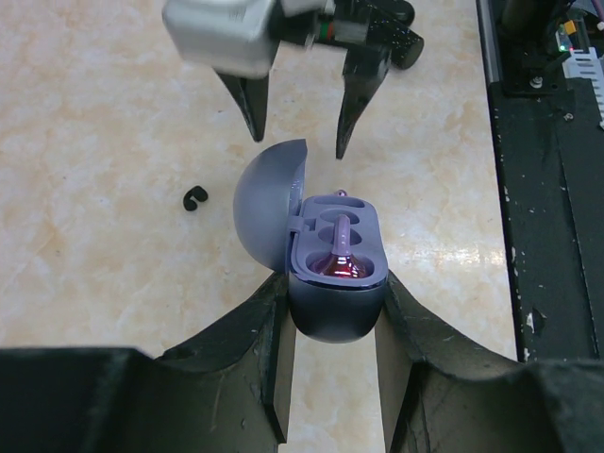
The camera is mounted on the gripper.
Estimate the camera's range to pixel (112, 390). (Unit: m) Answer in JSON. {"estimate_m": 0.03}
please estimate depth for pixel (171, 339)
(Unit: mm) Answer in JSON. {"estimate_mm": 376}
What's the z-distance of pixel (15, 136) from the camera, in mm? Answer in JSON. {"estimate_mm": 486}
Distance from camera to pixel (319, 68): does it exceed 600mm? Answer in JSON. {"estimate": false}
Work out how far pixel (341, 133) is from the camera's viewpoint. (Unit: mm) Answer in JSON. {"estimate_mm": 285}
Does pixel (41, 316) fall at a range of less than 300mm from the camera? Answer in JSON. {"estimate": false}
